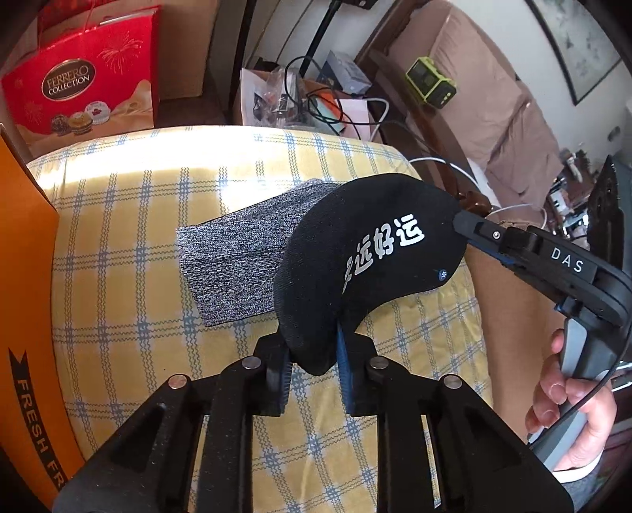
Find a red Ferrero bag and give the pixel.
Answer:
(83,87)

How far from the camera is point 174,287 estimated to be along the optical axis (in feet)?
0.411

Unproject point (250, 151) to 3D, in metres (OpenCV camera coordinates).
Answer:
(-0.051, -0.083, 0.179)

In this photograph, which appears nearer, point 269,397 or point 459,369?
point 269,397

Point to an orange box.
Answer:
[24,300]

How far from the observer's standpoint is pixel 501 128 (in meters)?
0.666

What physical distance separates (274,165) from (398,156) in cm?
15.8

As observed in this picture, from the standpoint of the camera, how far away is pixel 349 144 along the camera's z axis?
22.7 centimetres

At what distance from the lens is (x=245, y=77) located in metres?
0.381

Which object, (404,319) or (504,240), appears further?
(404,319)

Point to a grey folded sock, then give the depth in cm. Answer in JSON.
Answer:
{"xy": [237, 257], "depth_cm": 12.3}

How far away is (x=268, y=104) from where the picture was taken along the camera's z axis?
399 mm

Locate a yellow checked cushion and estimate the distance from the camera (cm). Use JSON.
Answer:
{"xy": [130, 221], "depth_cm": 12.6}

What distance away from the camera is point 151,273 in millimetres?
122

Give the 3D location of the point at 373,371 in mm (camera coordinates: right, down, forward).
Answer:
(20, 39, 73)

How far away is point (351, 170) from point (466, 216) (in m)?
0.112

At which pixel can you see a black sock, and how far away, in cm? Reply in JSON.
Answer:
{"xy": [367, 261], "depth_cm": 13.7}

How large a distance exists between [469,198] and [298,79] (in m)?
0.420

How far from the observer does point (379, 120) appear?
55.3 cm

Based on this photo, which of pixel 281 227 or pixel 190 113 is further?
pixel 190 113

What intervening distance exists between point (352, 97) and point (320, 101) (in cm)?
12.9

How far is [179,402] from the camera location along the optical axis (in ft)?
0.178
